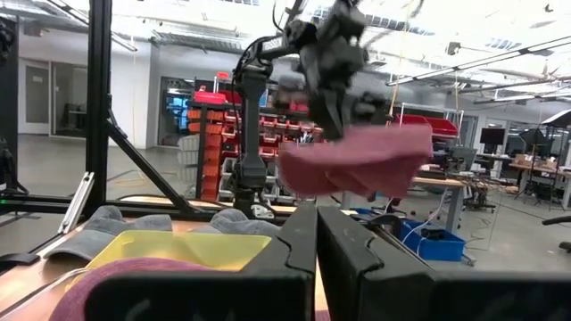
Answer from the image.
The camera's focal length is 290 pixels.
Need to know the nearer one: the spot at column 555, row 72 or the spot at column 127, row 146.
spot at column 127, row 146
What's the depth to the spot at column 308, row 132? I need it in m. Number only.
2.24
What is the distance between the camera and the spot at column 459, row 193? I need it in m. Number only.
2.71
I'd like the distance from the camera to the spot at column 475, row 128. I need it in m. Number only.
4.75
